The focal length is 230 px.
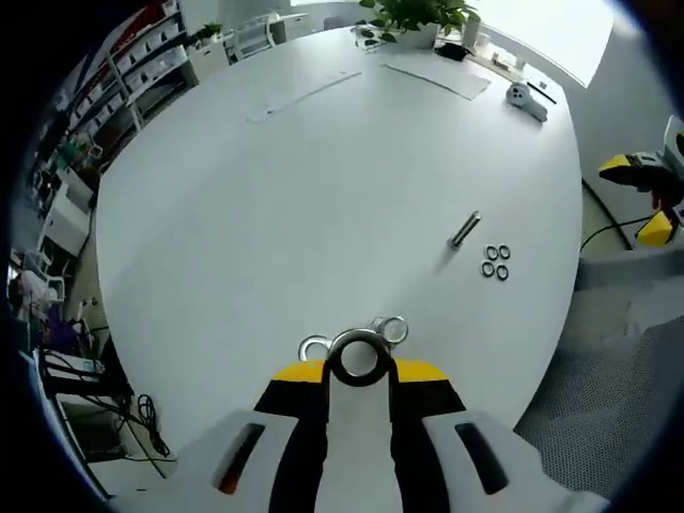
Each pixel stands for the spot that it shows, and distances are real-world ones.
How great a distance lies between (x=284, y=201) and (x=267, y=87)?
1.274 ft

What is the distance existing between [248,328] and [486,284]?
26.0 cm

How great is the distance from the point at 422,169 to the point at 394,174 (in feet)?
0.137

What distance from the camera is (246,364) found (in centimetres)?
19.3

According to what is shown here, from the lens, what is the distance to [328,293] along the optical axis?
22.0cm

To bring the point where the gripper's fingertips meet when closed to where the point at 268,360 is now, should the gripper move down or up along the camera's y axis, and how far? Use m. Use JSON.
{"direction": "down", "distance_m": 0.050}

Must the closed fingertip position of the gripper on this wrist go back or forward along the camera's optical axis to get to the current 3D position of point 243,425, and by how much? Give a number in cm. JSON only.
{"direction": "back", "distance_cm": 7.5}

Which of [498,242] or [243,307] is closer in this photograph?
[243,307]

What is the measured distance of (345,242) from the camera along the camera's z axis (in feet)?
0.788

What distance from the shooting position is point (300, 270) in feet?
0.752

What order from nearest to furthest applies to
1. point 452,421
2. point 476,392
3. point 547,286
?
point 452,421, point 476,392, point 547,286

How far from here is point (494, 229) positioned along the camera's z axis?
0.244 metres

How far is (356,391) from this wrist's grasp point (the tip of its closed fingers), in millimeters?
95

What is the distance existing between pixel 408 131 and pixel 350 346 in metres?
0.315

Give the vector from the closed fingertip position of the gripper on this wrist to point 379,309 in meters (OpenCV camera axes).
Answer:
(0.026, -0.002, 0.090)

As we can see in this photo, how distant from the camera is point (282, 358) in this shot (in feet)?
0.645

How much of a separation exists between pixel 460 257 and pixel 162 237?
41.1 centimetres

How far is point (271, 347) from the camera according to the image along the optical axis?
200 mm

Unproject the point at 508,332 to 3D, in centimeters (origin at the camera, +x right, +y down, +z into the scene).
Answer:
(16.9, 8.2, 19.8)

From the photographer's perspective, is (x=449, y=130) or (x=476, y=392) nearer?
(x=476, y=392)

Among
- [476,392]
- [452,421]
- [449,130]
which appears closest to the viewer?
[452,421]

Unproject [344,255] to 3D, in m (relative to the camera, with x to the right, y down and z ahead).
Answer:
(-0.011, -0.003, 0.235)

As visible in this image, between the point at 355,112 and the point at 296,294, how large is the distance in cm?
31.3

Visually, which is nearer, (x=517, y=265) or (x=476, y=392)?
(x=476, y=392)

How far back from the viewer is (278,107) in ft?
1.146

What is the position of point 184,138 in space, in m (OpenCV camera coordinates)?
(-0.385, -0.271, 0.344)

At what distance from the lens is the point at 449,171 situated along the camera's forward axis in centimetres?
27.8
